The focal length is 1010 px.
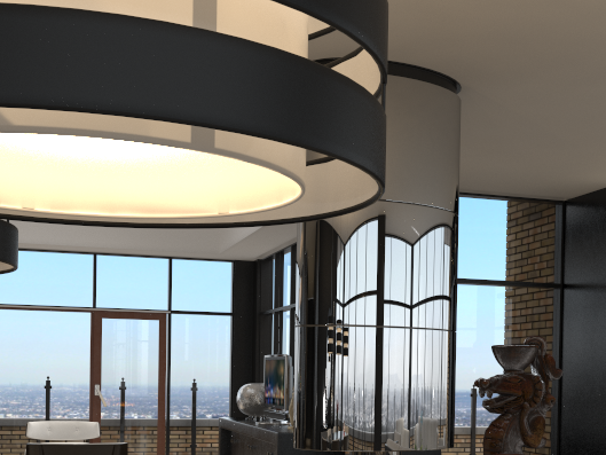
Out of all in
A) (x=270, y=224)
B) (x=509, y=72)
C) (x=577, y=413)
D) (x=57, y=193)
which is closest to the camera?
(x=57, y=193)

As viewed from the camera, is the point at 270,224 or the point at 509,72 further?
the point at 509,72

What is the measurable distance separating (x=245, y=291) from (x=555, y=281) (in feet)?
19.2

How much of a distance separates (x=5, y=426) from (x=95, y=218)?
13965 millimetres

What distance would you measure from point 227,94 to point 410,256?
418 cm

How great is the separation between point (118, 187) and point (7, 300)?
12.4 meters

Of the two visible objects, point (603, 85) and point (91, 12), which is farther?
point (603, 85)

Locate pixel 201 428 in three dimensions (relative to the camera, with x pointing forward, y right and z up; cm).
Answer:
(1316, -135, -261)

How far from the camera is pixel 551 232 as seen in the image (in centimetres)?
840

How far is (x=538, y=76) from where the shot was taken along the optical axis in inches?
200

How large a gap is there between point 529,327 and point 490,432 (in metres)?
1.16

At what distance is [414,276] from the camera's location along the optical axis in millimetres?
4852

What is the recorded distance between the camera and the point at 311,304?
481 cm

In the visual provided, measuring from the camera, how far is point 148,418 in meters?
12.9

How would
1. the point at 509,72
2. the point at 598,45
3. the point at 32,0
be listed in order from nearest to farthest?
the point at 32,0
the point at 598,45
the point at 509,72

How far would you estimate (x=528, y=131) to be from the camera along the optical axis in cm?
616

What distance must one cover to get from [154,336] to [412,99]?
344 inches

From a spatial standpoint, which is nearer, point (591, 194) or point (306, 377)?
point (306, 377)

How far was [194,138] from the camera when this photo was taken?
781 millimetres

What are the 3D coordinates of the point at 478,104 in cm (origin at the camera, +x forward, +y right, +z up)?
(563, 96, 66)

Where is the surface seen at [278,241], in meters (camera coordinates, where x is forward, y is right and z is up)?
(11.50, -0.27, -0.16)

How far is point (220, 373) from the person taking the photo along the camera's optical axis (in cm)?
1333

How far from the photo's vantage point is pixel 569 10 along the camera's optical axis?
4200 mm
